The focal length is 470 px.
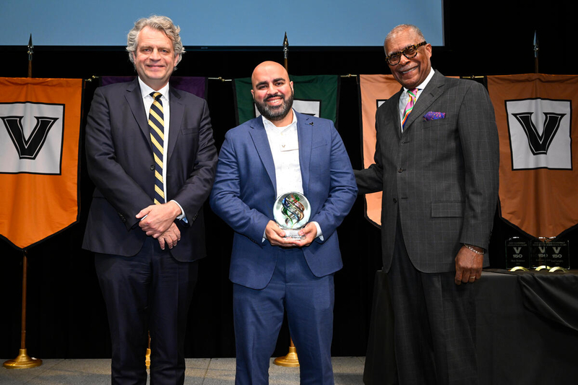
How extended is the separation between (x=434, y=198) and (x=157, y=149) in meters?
1.26

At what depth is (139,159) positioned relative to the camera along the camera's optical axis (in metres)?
2.08

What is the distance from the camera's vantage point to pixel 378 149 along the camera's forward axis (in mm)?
2443

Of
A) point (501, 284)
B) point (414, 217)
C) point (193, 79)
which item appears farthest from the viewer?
point (193, 79)

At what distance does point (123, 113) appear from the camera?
6.93ft

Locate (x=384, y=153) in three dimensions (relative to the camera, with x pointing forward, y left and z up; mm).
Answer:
(2273, -463, 190)

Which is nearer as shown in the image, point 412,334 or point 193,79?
point 412,334

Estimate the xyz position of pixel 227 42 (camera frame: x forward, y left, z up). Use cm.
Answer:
(422, 55, 135)

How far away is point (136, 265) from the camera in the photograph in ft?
6.57

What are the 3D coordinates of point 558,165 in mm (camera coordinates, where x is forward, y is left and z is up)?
(4172, -2407, 246)

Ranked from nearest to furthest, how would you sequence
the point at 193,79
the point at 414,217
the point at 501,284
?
1. the point at 414,217
2. the point at 501,284
3. the point at 193,79

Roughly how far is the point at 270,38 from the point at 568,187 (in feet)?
9.83

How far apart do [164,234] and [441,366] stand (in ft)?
4.31

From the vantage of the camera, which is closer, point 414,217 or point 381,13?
point 414,217

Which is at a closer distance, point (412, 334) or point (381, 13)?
point (412, 334)

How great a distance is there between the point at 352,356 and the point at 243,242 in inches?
105

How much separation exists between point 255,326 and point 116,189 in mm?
830

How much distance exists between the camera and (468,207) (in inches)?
78.2

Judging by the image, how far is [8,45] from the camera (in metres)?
4.16

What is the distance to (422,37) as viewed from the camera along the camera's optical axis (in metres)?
2.24

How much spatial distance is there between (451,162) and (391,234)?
0.42m

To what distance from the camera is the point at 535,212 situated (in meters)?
4.13

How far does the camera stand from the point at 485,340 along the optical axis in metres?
2.62
